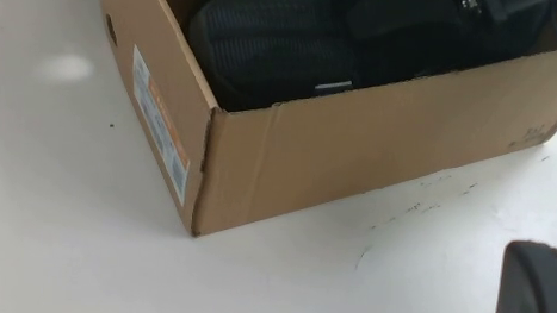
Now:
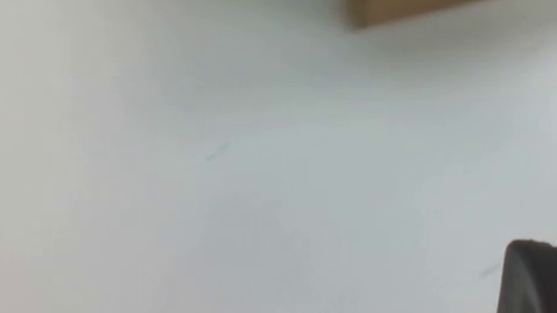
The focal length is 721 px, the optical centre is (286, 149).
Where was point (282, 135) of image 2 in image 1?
out of view
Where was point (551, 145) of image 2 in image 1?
out of view
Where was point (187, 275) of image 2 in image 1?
out of view
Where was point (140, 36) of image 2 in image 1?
out of view
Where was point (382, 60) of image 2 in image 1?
[221, 265]
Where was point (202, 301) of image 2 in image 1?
out of view
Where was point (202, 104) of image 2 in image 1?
out of view
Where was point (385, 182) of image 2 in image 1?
out of view
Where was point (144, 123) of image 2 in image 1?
out of view
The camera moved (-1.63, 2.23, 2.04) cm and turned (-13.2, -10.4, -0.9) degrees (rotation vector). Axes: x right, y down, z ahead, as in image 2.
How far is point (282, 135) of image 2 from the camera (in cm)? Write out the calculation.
Match in image 1: out of view, so can't triangulate
Depth ~ 42.7 cm
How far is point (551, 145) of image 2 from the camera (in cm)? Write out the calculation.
Match in image 1: out of view, so can't triangulate
Depth ~ 43.4 cm
